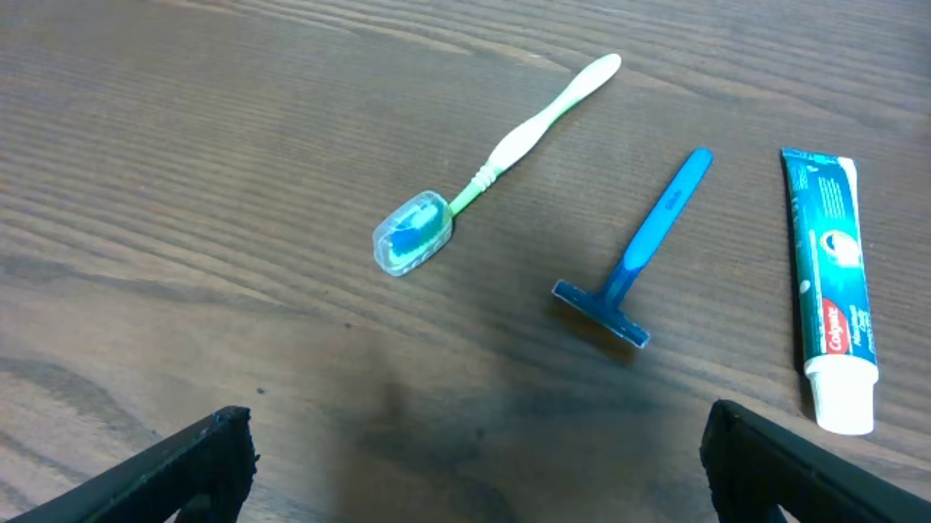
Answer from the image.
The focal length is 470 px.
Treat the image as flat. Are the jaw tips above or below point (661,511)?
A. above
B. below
A.
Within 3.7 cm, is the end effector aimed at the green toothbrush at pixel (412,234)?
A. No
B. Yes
B.
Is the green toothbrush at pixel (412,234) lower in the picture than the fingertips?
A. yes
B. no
B.
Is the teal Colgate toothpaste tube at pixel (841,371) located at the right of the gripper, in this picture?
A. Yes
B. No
A.
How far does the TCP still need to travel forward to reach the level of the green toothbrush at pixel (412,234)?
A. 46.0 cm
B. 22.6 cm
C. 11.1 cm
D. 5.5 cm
C.
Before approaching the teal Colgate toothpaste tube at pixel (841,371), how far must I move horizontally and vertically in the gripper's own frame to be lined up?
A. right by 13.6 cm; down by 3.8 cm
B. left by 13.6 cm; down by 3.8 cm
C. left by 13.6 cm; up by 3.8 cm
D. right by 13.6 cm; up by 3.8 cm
A.
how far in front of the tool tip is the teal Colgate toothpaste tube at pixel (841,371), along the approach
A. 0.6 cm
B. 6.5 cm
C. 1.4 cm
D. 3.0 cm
B.
